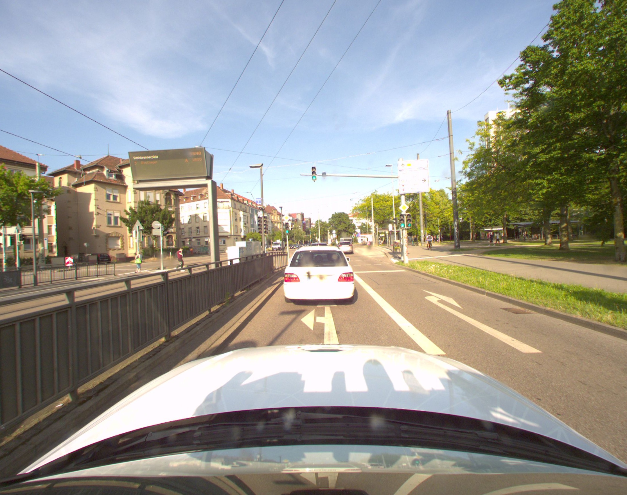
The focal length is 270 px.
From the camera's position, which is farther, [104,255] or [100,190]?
[100,190]

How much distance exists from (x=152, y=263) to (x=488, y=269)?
33.1 m

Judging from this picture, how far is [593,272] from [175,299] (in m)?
11.9

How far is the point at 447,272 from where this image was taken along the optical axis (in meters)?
11.7

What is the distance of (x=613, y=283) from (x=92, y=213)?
178 ft

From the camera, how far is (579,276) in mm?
8154

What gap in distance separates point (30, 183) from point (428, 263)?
116ft

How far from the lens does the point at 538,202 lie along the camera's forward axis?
43.8 feet

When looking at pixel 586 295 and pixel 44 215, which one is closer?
pixel 586 295

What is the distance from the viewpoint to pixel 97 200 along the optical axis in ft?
137

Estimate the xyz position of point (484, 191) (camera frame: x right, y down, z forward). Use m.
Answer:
(13.53, -4.41, 21.43)

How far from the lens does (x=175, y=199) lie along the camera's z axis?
53960 mm

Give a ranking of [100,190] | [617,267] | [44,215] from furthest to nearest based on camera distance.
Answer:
1. [100,190]
2. [44,215]
3. [617,267]

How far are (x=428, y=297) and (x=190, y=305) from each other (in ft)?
19.5

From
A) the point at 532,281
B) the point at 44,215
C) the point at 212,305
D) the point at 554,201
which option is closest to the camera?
the point at 212,305

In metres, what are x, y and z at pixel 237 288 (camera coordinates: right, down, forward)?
(-1.95, 1.03, 7.04)

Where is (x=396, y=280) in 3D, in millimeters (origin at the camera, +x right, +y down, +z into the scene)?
(3228, 1257, 10691)

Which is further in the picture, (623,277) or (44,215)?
(44,215)

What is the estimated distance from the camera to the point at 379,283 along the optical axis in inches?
392

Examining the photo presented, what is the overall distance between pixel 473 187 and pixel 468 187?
53.8 inches

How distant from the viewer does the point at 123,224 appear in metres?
45.1

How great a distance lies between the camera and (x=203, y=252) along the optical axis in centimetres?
7356

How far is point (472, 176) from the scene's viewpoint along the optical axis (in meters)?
21.0
